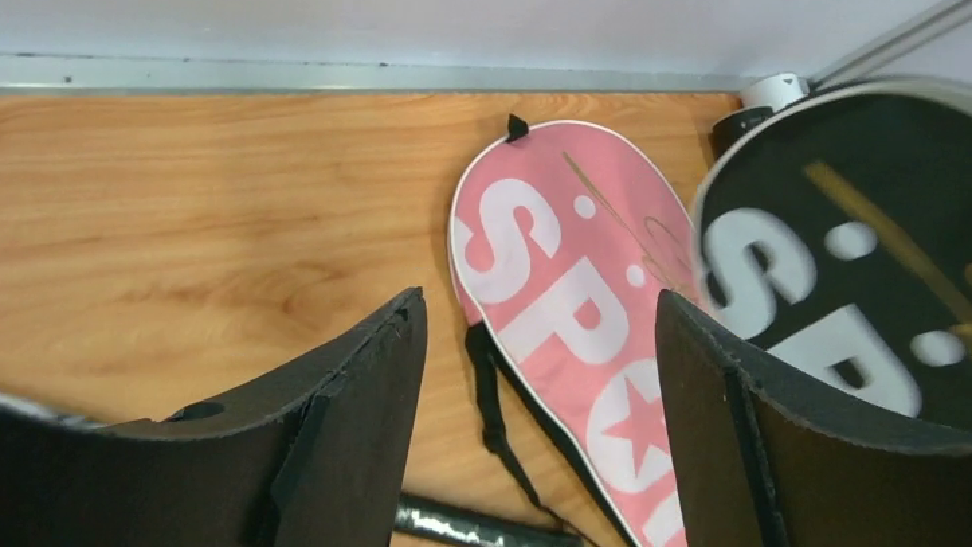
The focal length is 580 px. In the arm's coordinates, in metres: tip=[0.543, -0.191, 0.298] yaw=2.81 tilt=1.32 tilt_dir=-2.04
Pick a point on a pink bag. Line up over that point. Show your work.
Pink bag: at (569, 221)
Where the gripper would land: (334, 402)
Gap right in the image: about 0.159 m
Gap up in the image: about 0.151 m
Image right, in the arm's axes = (cos(yaw), sin(yaw)) = (cos(2.81), sin(2.81)) = (-0.946, 0.326)
Image up, in the arm's axes = (-sin(yaw), cos(yaw)) = (-0.326, -0.946)
Move = gap right * image right + gap up * image up = 0.159 * (-0.946, 0.326) + 0.151 * (-0.326, -0.946) = (-0.200, -0.091) m
New position = tip + move = (0.543, -0.191) + (-0.200, -0.091) = (0.343, -0.282) m
Distance to move = sqrt((-0.200)^2 + (-0.091)^2) = 0.220 m
Lined up already (within 0.02 m)? 0.220 >= 0.02, so no
